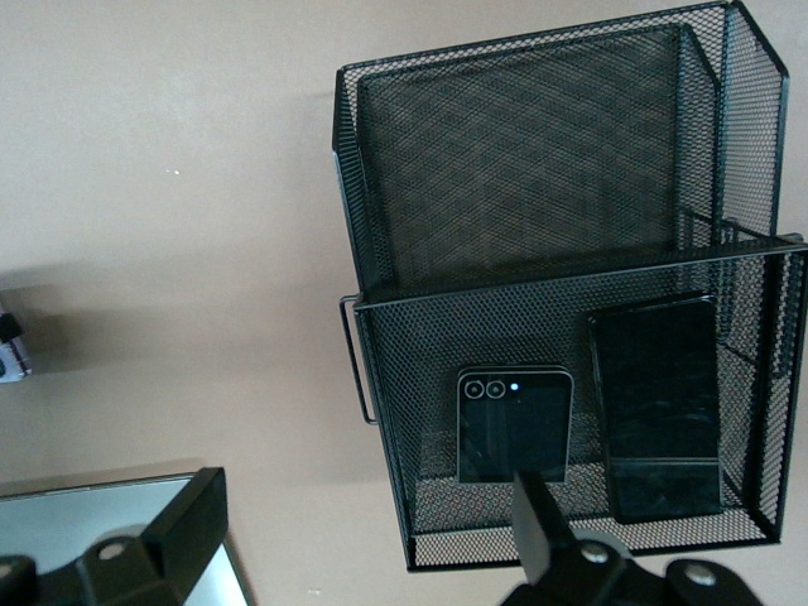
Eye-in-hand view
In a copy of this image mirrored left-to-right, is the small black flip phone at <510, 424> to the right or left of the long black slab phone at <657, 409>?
right
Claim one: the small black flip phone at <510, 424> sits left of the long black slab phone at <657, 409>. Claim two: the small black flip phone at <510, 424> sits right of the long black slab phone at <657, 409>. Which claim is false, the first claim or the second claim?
the second claim
